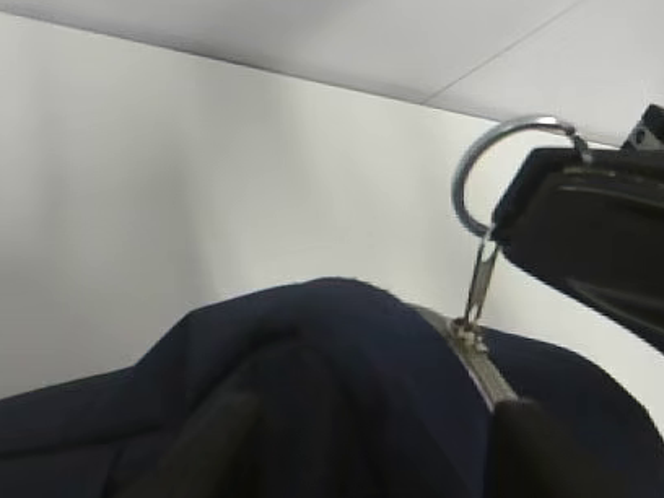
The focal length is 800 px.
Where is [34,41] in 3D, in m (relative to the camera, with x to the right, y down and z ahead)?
(-0.133, -0.093, 0.370)

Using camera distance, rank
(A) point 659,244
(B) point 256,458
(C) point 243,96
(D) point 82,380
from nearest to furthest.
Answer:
(B) point 256,458 < (A) point 659,244 < (D) point 82,380 < (C) point 243,96

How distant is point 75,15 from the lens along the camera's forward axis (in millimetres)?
398

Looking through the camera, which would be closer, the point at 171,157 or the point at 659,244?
the point at 659,244

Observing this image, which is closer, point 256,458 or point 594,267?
point 256,458

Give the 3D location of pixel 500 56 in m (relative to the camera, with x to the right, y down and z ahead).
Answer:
(0.111, -0.127, 0.525)

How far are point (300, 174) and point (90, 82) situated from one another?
0.121 meters

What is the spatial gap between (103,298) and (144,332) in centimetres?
2.3

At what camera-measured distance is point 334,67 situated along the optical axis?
1.633 ft

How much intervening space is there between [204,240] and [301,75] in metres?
0.155

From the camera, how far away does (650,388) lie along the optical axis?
60.6cm

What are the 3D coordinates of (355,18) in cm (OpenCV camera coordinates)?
(1.3, -13.0, 45.4)

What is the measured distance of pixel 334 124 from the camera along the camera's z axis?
0.483 meters

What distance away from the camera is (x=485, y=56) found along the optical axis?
1.713ft

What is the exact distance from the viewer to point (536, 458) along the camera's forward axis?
96mm

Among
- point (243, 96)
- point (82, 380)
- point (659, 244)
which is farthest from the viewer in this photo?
point (243, 96)

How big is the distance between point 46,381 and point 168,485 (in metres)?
0.246

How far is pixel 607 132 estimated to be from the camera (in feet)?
2.277

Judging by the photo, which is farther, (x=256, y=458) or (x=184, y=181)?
(x=184, y=181)

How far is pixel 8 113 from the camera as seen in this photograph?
0.349 m

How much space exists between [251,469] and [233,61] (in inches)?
15.33

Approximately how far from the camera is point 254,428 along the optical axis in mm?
106

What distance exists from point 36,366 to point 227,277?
4.05 inches
